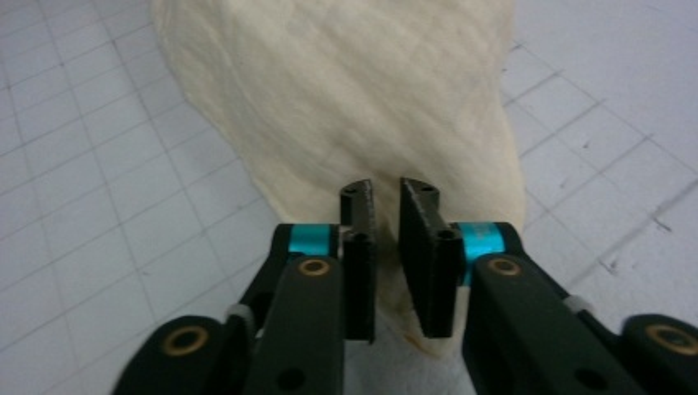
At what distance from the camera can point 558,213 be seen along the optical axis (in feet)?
0.37

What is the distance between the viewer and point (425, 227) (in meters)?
0.07

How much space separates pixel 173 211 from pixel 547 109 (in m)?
0.14

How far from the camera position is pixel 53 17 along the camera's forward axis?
180 millimetres

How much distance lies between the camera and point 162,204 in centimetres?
12.4

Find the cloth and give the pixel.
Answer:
(346,91)

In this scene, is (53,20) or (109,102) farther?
(53,20)

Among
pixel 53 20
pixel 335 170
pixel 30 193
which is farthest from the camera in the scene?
pixel 53 20

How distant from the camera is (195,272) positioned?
112mm

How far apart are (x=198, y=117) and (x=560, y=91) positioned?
14.0 cm

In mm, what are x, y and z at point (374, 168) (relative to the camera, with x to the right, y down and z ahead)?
(8, -8, 104)

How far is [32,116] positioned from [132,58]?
4.7cm

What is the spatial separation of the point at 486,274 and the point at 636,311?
66 millimetres

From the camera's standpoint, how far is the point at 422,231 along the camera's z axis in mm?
76

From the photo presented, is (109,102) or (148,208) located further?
(109,102)

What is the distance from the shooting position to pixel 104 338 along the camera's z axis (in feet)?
0.34

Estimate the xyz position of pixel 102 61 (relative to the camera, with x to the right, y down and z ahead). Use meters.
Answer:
(-0.112, -0.062, 0.161)

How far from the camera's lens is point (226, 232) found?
0.12m
